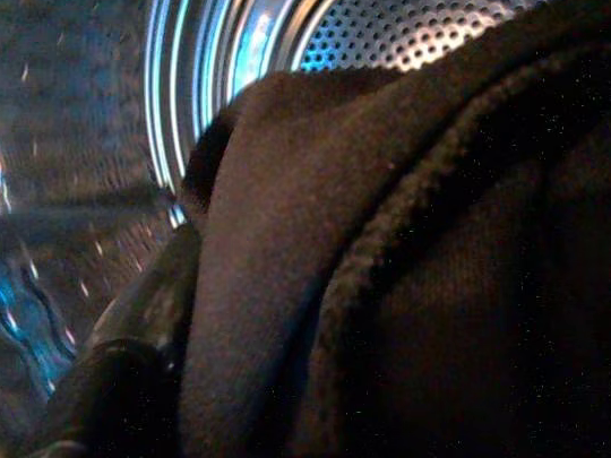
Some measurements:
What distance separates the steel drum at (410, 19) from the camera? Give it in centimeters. The depth of the steel drum at (410, 19) is 44.6 centimetres.
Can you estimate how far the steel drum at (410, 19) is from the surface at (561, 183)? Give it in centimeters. The real-world distance between the surface at (561, 183) and the steel drum at (410, 19) is approximately 43.8 centimetres.
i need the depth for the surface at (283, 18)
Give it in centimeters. The distance between the lens and the surface at (283, 18) is 47.4 centimetres.
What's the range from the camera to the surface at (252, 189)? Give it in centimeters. From the lens, the surface at (252, 189) is about 6.3 centimetres away.
